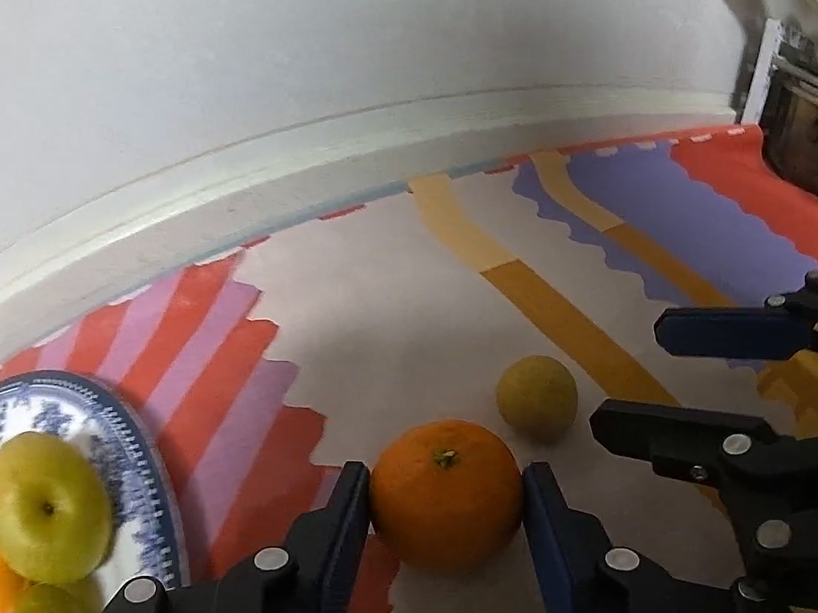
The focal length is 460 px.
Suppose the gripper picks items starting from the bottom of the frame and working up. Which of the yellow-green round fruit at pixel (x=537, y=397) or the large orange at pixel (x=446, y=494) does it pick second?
the yellow-green round fruit
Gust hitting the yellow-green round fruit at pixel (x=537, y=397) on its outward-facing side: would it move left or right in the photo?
left
